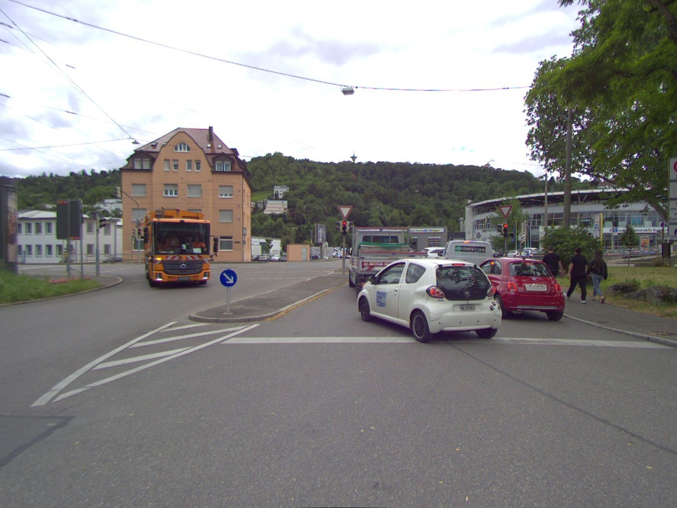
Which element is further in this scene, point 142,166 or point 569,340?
point 142,166

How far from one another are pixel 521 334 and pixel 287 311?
541cm

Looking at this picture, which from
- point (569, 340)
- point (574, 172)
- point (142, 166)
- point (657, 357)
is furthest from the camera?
point (142, 166)

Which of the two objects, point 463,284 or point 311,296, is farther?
point 311,296

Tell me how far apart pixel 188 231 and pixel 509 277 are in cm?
1436

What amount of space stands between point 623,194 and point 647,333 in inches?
863

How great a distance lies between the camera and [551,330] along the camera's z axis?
8.73 meters

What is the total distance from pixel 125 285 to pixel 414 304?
14695 mm

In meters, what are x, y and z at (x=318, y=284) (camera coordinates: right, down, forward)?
(-0.82, 1.17, 16.85)

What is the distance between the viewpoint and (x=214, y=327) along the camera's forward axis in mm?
8830

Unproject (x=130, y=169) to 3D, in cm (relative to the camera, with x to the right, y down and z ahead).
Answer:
(-2719, -1064, 5501)

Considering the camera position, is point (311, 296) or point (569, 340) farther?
point (311, 296)

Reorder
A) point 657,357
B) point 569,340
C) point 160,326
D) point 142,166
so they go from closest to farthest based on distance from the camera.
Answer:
point 657,357 < point 569,340 < point 160,326 < point 142,166

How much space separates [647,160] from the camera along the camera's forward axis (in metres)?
20.9

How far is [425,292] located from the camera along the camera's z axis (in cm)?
743

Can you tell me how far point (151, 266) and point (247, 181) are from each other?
5094 centimetres

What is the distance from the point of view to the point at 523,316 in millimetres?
10419

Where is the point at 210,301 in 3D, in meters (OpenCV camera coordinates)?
(-3.80, 1.36, 12.46)

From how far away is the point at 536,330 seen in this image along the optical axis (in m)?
8.63

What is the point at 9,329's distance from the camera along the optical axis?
27.8 ft

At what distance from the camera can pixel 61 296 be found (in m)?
14.6

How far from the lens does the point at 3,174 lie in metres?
21.3

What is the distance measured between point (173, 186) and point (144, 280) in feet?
128
